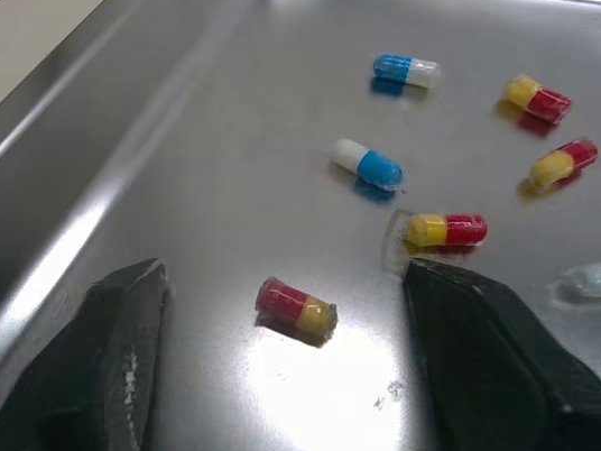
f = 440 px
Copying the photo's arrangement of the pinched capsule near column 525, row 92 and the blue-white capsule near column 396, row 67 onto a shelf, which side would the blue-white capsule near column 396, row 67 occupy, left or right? left
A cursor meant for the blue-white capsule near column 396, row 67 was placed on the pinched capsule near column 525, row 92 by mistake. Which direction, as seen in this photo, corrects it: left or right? left
